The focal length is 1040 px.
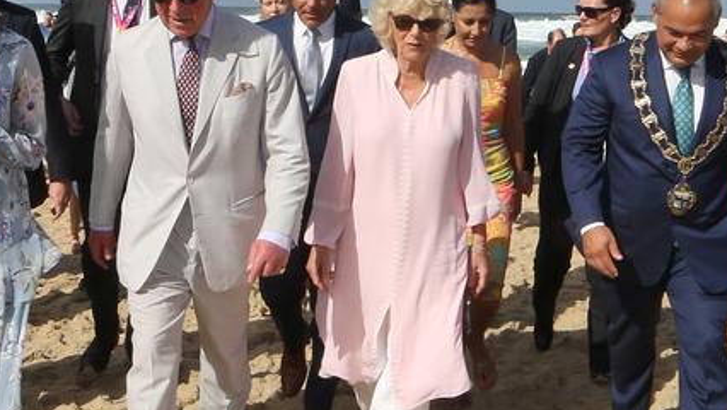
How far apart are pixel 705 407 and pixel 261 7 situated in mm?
4520

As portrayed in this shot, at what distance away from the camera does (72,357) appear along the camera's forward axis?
582 centimetres

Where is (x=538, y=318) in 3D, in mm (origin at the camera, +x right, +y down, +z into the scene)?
(984, 640, 5909)

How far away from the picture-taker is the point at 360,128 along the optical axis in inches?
145

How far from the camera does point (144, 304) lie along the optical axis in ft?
11.7

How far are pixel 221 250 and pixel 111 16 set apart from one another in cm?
161

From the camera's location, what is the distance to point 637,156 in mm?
3913

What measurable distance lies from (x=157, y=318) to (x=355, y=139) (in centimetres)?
93

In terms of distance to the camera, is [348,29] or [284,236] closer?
[284,236]

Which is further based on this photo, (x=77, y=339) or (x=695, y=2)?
(x=77, y=339)

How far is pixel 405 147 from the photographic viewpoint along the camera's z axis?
3667 mm

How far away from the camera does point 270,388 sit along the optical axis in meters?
5.27

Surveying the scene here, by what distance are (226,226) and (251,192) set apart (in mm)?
166

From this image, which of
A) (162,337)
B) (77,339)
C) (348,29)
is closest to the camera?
(162,337)

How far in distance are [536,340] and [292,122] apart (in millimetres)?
2822

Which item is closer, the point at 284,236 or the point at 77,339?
the point at 284,236

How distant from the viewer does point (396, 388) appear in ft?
12.4

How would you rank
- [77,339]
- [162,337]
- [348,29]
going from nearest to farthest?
1. [162,337]
2. [348,29]
3. [77,339]

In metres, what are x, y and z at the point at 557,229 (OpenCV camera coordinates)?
(1.03, 0.13, 5.63)

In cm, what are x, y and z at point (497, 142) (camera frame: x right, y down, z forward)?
(62, -29, 487)

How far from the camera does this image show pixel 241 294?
381cm

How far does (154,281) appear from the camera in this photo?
11.7ft

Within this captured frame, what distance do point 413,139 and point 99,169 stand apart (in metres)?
1.12
